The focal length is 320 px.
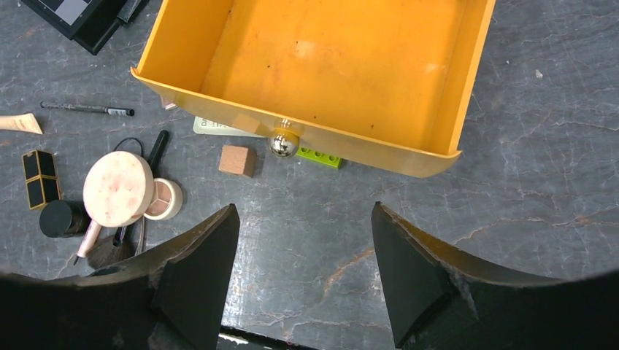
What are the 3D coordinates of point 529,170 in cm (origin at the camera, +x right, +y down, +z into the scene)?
(22.9, -0.5, 32.3)

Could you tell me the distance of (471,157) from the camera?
0.334 meters

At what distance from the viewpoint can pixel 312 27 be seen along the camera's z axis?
0.280 m

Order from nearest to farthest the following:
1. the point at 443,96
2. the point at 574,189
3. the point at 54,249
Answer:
the point at 443,96
the point at 574,189
the point at 54,249

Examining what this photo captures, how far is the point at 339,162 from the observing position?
0.339 m

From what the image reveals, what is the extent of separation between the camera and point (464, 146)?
0.337 metres

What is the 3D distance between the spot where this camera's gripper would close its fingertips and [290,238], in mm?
209

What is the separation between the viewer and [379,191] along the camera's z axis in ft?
1.129

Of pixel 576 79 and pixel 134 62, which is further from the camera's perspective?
pixel 134 62

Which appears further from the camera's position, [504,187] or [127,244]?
[127,244]

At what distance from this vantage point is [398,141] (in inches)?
9.97

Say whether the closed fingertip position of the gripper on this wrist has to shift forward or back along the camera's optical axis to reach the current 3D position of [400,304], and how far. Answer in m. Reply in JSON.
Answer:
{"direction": "back", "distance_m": 0.045}

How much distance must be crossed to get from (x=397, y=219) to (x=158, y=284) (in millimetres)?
84

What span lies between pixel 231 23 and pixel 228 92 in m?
0.068

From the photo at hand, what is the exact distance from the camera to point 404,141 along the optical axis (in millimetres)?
252

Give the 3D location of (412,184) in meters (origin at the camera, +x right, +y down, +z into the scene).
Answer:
(0.112, 0.009, 0.340)

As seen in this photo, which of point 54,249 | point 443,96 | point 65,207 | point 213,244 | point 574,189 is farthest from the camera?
point 54,249

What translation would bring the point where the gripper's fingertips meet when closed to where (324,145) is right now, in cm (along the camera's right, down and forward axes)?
(1.3, -3.9, 7.7)

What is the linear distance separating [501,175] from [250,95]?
266mm

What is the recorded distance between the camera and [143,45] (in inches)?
16.80

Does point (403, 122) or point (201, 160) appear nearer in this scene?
point (403, 122)

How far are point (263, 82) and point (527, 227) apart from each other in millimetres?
295

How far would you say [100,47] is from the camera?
0.435 meters

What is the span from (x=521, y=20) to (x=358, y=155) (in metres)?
0.286

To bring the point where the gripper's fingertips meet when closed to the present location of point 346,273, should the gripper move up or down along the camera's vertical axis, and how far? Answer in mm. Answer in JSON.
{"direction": "down", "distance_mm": 87}

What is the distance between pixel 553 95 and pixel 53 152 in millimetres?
614

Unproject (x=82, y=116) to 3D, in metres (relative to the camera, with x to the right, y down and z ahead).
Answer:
(-0.307, -0.081, 0.425)
